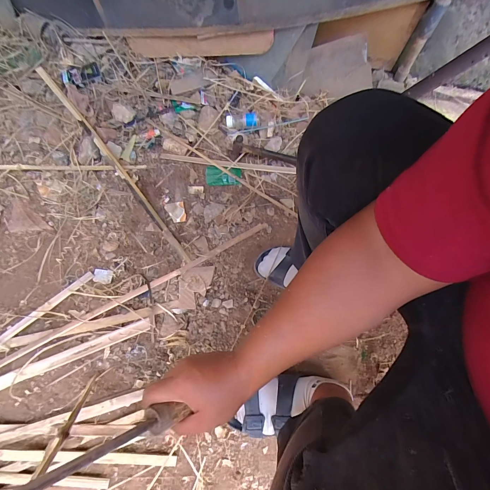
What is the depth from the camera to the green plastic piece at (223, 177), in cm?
74.7
